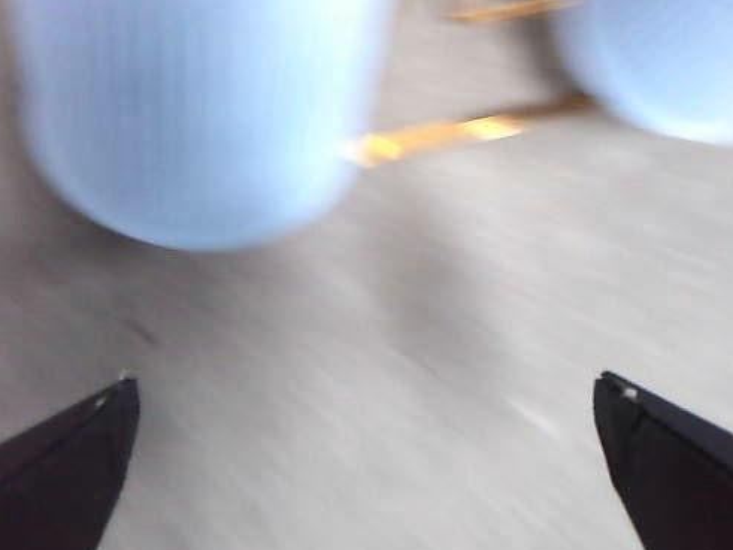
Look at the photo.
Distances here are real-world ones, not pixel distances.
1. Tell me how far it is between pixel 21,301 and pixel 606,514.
20.3 cm.
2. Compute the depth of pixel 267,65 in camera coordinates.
12.9 cm.
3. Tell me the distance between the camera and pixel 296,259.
22.9 cm.
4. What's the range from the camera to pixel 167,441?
21.0 cm.
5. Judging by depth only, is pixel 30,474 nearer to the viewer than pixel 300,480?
Yes.
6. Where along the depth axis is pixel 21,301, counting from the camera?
20.9 cm.
